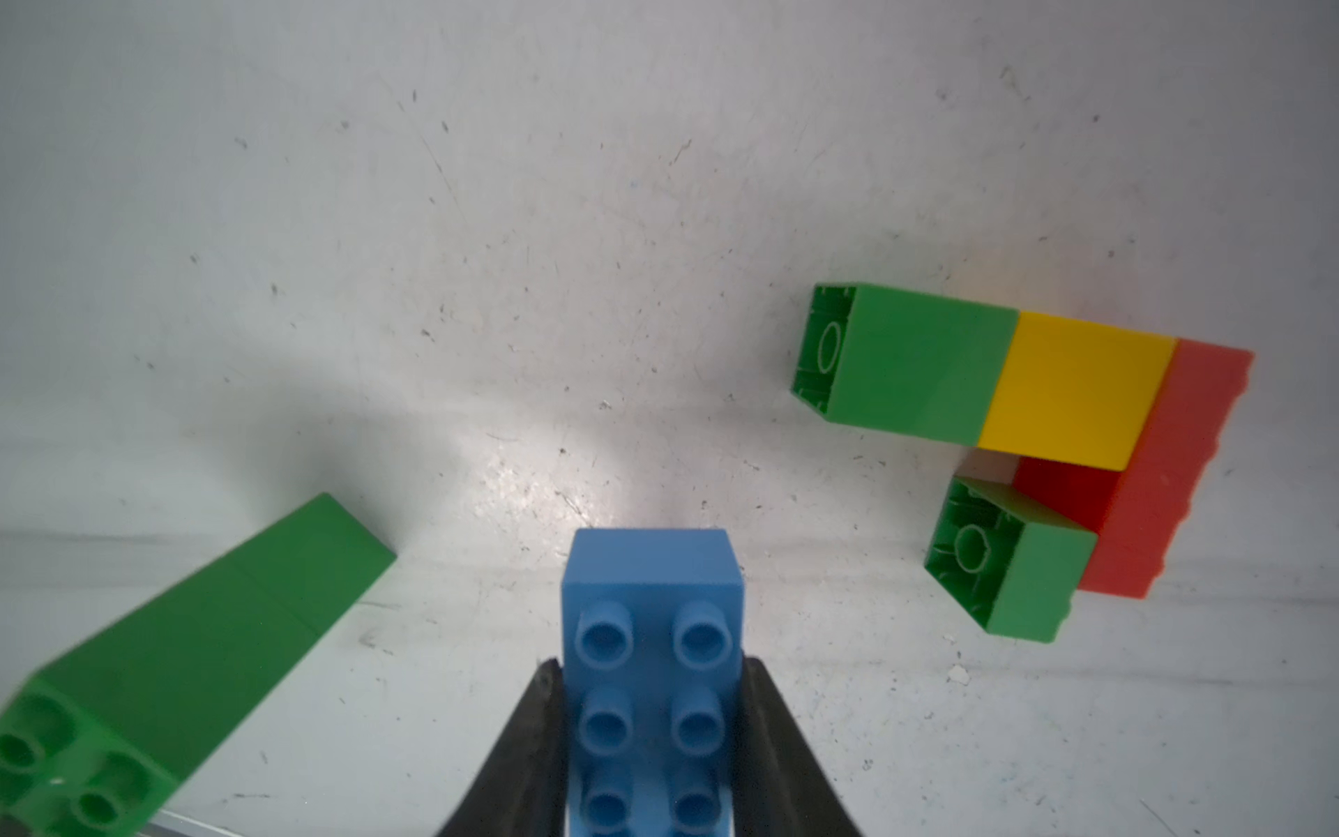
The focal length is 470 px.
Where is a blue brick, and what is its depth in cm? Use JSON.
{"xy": [653, 585], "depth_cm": 8.1}
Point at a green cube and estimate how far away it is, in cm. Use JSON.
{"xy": [118, 719], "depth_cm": 8.5}
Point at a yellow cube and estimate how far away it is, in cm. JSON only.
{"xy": [1076, 390], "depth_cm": 11.4}
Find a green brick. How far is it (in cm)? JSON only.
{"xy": [899, 367], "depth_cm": 11.3}
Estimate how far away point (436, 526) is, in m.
0.158
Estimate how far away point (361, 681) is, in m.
0.173
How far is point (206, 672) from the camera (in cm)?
9.9
